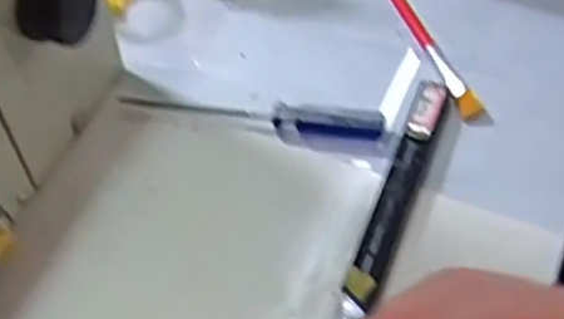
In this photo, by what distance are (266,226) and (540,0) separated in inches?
7.14

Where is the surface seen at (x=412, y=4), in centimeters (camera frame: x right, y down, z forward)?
(6.7, -7.9, 41.6)

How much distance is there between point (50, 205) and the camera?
0.36m

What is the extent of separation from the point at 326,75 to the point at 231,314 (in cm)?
13.5

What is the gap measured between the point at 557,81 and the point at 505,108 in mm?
28

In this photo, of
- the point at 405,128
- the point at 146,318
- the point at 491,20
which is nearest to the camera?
the point at 146,318

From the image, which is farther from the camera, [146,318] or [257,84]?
[257,84]

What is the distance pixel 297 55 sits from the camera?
16.10 inches

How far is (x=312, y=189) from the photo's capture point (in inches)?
13.97

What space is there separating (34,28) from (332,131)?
0.14m

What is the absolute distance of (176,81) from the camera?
0.40 metres

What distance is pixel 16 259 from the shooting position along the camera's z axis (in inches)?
13.33

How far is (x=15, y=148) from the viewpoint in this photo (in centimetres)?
33.6

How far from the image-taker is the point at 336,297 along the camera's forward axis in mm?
319

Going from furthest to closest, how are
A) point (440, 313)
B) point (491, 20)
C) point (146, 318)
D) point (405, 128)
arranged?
1. point (491, 20)
2. point (405, 128)
3. point (146, 318)
4. point (440, 313)

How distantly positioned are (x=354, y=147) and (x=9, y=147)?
5.95 inches

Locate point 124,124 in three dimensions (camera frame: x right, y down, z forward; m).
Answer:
(-0.075, -0.016, 0.380)

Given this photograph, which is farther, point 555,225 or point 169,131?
point 169,131

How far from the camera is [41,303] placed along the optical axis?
32.8cm

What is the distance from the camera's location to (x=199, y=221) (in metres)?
0.35

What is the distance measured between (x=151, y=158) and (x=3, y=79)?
8.2cm

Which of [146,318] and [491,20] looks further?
[491,20]

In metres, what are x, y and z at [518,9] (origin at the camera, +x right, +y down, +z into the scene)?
(0.117, -0.074, 0.407)
